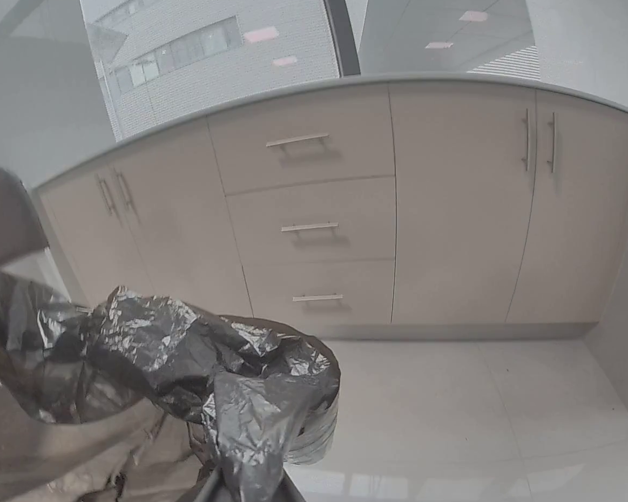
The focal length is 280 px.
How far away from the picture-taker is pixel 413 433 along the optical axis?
0.613 meters

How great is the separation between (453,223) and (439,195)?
84 millimetres

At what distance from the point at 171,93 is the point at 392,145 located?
3.471 feet

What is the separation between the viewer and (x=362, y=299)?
849 mm

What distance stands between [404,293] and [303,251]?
323 mm

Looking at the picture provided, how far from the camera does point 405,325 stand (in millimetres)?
924

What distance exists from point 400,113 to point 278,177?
1.099 ft

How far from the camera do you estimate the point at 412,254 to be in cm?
77.9

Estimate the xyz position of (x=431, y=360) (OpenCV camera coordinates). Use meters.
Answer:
(0.396, 0.334, 0.858)

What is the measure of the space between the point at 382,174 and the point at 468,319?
1.687 feet

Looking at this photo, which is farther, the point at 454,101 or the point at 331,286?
the point at 331,286

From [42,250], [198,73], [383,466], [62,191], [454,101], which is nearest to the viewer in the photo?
[42,250]

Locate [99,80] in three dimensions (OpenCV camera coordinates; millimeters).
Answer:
(-1029, -966, 1109)

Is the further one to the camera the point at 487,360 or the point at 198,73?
the point at 198,73

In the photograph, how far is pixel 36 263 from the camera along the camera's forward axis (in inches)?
15.25

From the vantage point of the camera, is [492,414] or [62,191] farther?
[62,191]

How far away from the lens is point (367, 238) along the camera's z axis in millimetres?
776

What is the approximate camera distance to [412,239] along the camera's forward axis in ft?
2.510

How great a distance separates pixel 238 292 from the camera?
0.884 meters

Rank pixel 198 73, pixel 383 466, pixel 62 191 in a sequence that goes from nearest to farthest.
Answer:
pixel 383 466
pixel 62 191
pixel 198 73

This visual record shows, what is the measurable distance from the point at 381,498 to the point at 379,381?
0.355 metres

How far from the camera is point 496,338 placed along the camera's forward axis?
0.909 metres

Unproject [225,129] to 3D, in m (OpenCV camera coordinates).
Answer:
(-0.214, -0.323, 0.692)
